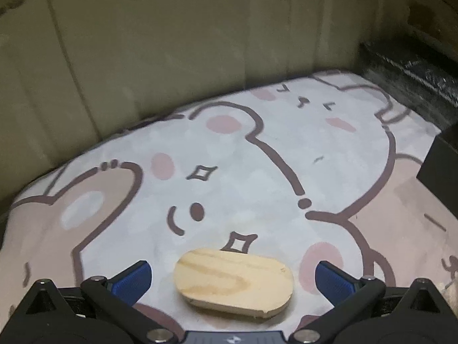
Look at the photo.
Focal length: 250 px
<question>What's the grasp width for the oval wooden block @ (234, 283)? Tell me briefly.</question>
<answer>My estimate is 4.7 cm.</answer>
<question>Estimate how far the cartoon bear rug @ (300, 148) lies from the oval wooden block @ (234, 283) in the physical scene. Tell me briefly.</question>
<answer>Roughly 19.4 cm.</answer>
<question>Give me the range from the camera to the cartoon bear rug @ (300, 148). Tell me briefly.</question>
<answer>Around 29.7 cm.</answer>
